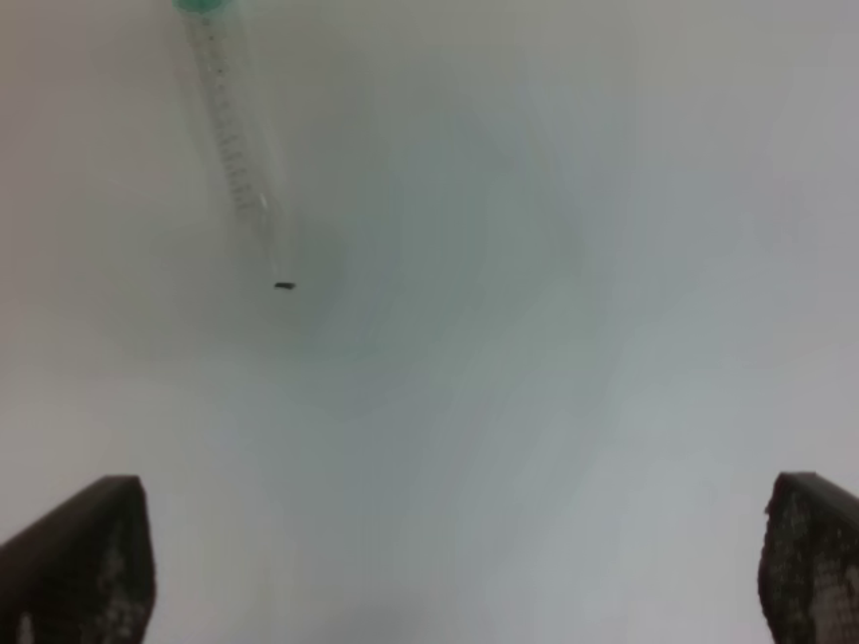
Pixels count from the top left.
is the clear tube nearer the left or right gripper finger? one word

left

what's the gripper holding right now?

it isn't holding anything, the space between its fingers is empty.

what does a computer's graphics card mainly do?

renders images for the display

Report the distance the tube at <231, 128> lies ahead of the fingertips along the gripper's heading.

24 centimeters.

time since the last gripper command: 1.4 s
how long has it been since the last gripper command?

1.4 seconds

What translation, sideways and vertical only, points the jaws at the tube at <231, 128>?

Left: 8 centimeters / up: 2 centimeters.

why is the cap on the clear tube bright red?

the cap isn't red, it's green.

